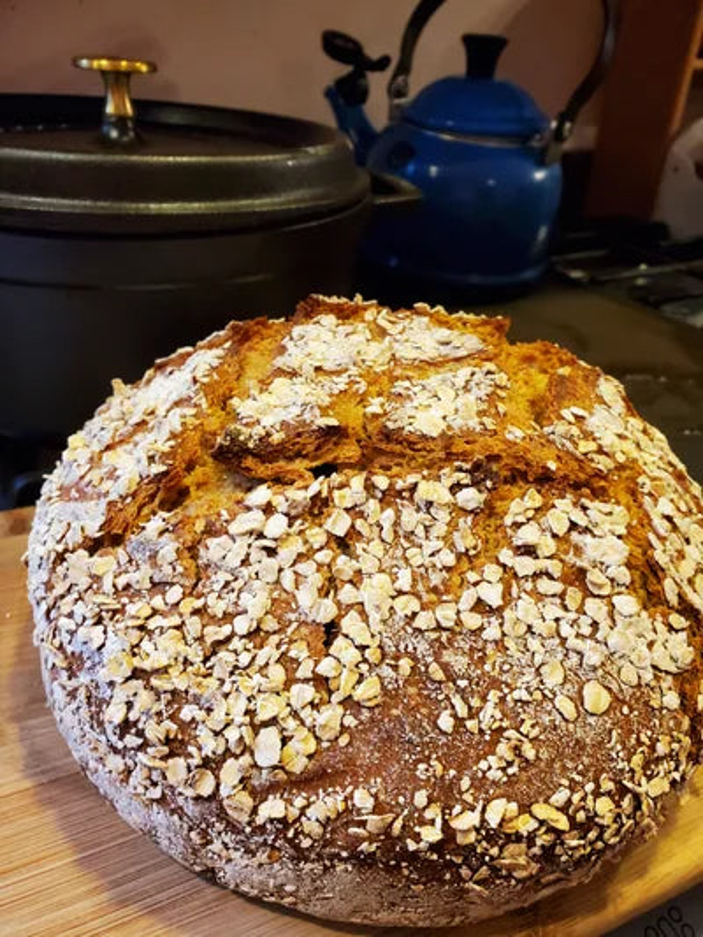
Prompt: What distance is the kettle spout from the camera at?
[A] 1076 millimetres
[B] 234 millimetres
[C] 501 millimetres
Response: [A] 1076 millimetres

Prompt: Looking at this picture, how long is the dutch oven handle at <116, 94>?
[A] 51 millimetres
[B] 78 millimetres
Response: [A] 51 millimetres

Prompt: Is it the kettle lid at <478, 99> or the dutch oven handle at <116, 94> that's closer to the camera?
[A] the dutch oven handle
[B] the kettle lid
Response: [A] the dutch oven handle

